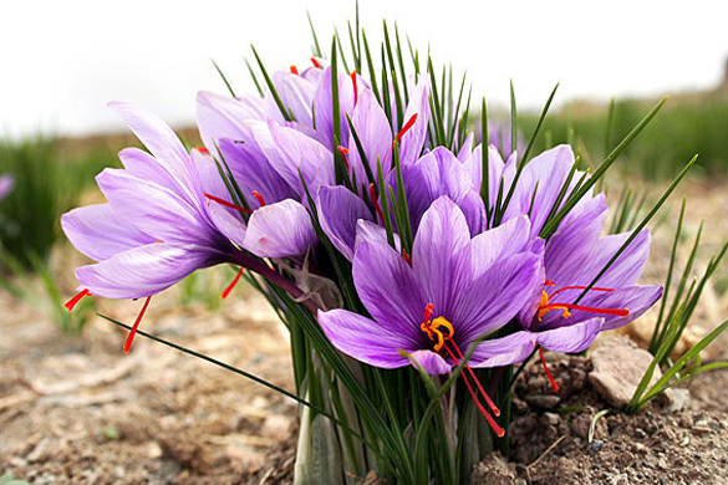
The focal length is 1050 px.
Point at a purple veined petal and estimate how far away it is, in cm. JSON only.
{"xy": [143, 270], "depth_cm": 24.5}
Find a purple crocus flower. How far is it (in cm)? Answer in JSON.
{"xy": [168, 219], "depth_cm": 24.9}
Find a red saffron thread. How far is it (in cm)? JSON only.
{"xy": [136, 325], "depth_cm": 25.7}
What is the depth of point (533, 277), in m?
0.240
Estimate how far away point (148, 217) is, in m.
0.246
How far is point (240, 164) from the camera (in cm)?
26.4
